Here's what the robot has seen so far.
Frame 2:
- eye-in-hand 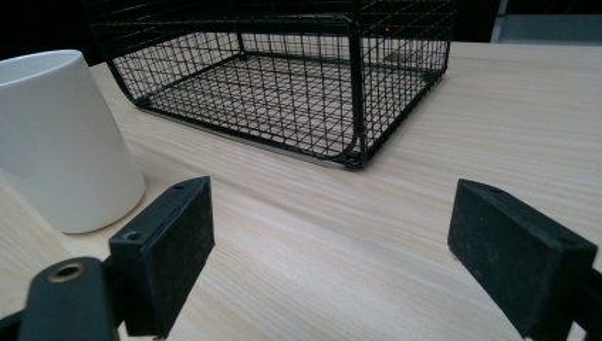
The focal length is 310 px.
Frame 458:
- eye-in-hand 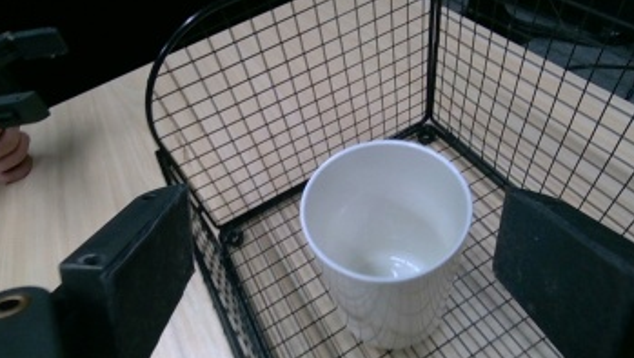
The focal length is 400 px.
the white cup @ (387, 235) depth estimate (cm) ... 24.2
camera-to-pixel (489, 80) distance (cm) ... 36.4
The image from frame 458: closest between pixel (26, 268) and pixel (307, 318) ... pixel (307, 318)
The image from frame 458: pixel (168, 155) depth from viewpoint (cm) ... 23.9
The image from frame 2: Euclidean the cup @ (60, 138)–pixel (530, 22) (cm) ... 179.6
